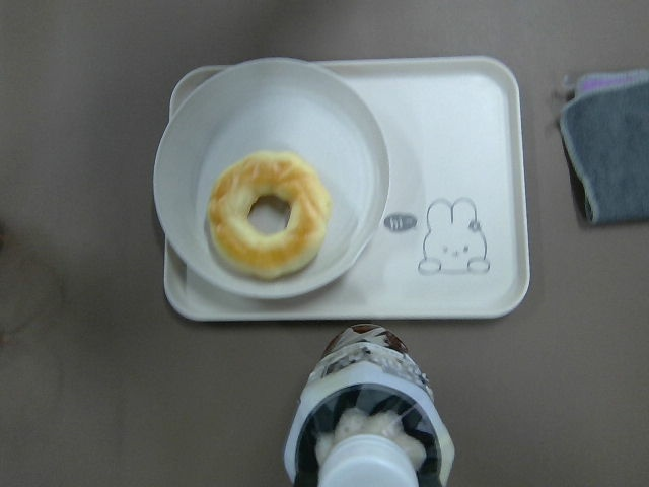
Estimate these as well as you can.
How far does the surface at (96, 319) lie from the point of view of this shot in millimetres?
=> About 416 mm
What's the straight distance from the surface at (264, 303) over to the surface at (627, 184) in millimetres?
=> About 324 mm
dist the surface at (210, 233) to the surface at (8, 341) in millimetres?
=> About 207 mm
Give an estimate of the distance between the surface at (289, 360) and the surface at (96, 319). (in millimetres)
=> About 176 mm
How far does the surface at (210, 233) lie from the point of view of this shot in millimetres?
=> About 412 mm
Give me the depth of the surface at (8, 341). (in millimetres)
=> About 419 mm
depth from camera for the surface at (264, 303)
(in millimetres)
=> About 407 mm
